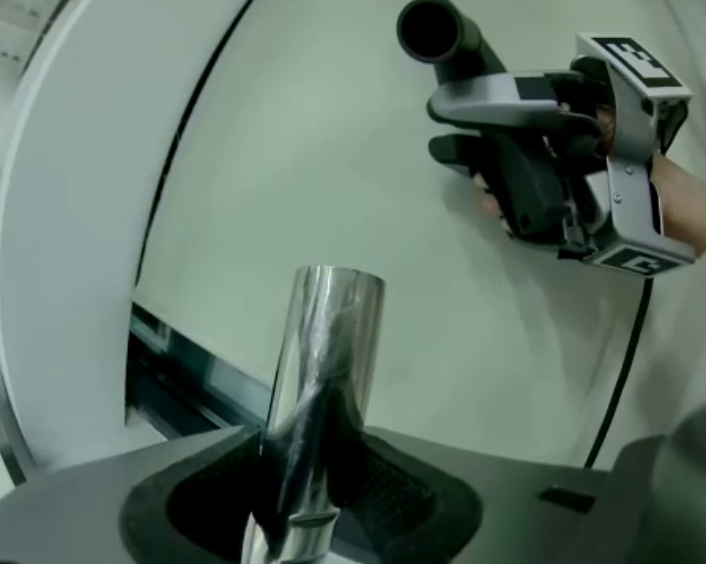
> Work out how far the shiny metal wand tube @ [325, 367] is from the camera's viewpoint. Report lengths in centimetres. Digits only.
7.8
> How far is the point at [456, 237] away from the shiny metal wand tube @ [325, 367]? Report lengths in centimetres. Digits only.
16.1
> what depth is the point at [456, 237] at
Report lengths in centimetres. Digits only.
19.2
> Find the distance between the point at [456, 290] and the camera. Report lengths in centimetres. Digits only.
19.1
> What is the true 3D distance from the point at [320, 216] to the point at [222, 421]? Report lengths in centimetres. Digits only.
50.1
> Which is nearest the camera out of the point at [222, 421] and the point at [367, 232]?
point at [367, 232]
